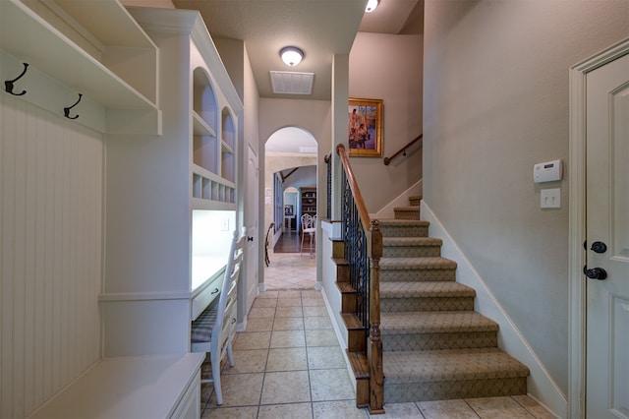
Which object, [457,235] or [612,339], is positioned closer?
[612,339]

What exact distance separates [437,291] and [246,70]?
3.02 m

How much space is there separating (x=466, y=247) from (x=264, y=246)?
3.33m

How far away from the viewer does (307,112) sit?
3916mm

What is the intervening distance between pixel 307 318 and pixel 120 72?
2.75 m

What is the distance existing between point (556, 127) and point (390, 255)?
161 cm

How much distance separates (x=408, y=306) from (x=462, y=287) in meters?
0.55

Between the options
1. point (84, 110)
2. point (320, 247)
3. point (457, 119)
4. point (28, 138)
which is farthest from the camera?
point (320, 247)

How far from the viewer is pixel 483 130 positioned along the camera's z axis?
2109 mm

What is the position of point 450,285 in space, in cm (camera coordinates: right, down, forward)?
(125, 70, 228)

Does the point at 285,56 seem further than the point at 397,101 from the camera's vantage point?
No

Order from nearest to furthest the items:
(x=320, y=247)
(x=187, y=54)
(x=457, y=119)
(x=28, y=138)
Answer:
1. (x=28, y=138)
2. (x=187, y=54)
3. (x=457, y=119)
4. (x=320, y=247)

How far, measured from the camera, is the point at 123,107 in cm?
137

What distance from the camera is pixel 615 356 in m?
1.28

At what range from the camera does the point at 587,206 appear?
1.37 meters

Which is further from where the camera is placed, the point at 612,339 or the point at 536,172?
the point at 536,172

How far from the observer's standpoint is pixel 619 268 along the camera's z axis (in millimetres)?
1255

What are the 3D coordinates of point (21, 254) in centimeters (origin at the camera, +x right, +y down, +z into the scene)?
(-116, 18, 98)

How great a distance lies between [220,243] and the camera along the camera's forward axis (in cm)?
262

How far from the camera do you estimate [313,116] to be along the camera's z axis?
3920mm

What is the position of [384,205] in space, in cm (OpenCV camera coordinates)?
(109, -7, 385)

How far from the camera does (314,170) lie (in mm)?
13344

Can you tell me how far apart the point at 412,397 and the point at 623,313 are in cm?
123
